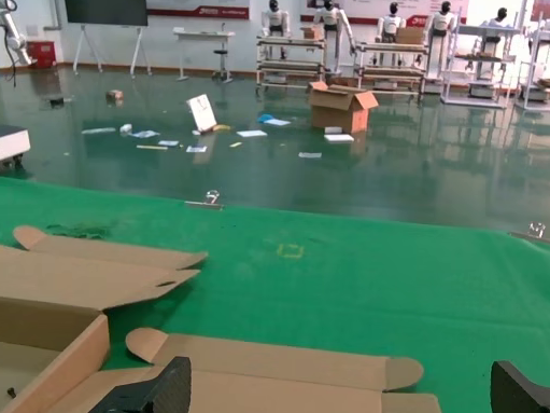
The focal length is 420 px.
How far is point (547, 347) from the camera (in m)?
0.473
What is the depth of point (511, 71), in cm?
574.7
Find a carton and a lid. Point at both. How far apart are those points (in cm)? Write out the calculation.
Carton: at (340, 106), depth ≈ 439.9 cm
Lid: at (37, 241), depth ≈ 64.0 cm
Offset across the image ≈ 116.7 cm
Depth offset = 439.9 − 64.0 = 375.9 cm
Straight-line distance = √(offset across the image² + depth offset²) = √(116.7² + 375.9²) = 393.6 cm
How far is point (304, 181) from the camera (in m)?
3.249
